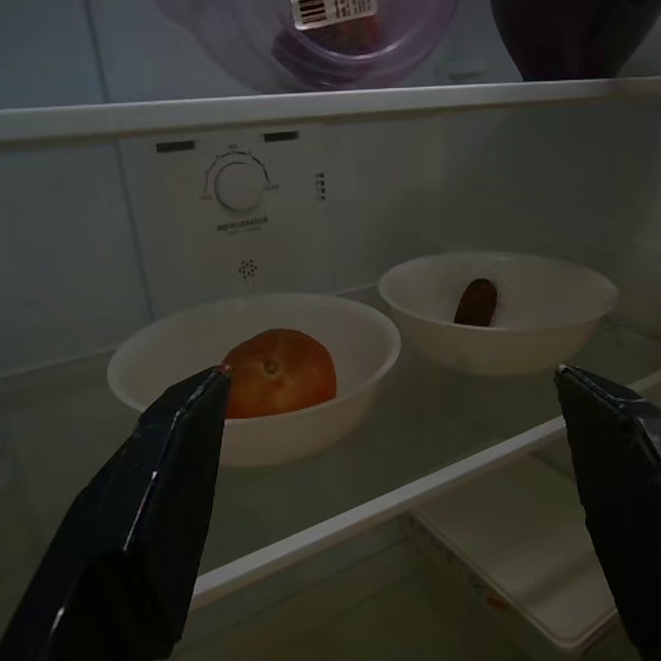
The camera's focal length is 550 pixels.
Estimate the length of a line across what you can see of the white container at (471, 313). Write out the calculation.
Actual size ~ 13.1 cm
Edge pixels: (394, 313), (605, 313)
Apparent size = 605 - 394 = 211 px
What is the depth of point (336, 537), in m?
0.249
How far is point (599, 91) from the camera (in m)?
0.247
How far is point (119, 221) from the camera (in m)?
0.424
